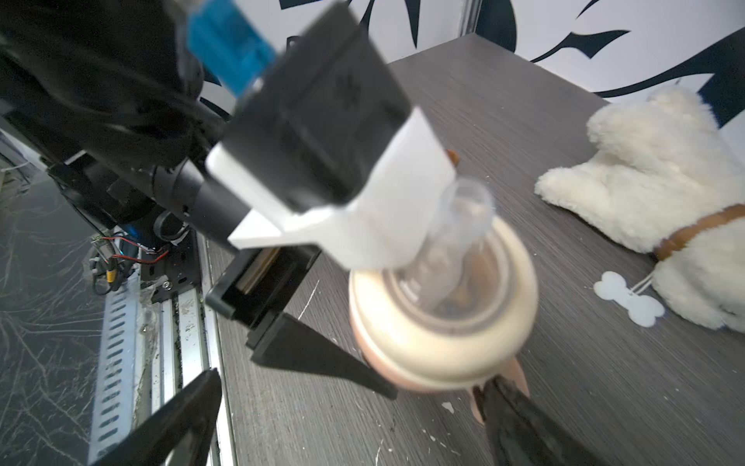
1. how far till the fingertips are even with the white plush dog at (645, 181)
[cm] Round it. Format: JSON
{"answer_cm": 20}
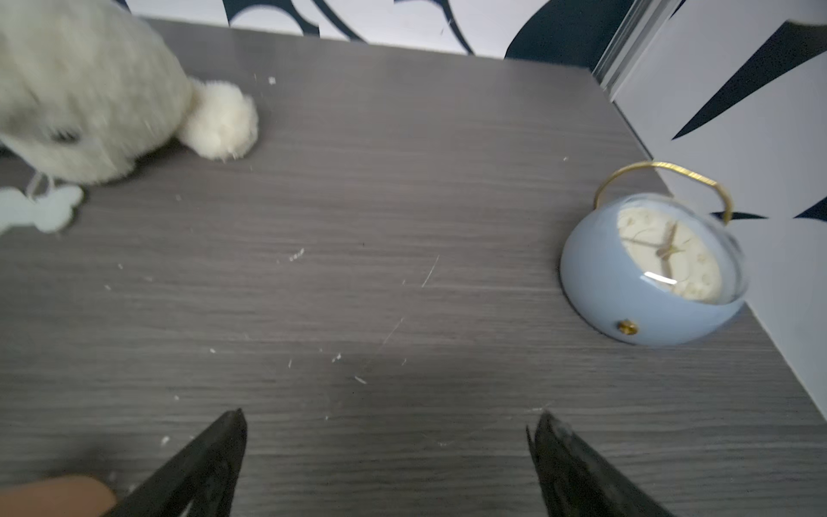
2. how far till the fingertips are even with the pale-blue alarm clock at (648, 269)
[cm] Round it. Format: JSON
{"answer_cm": 8}
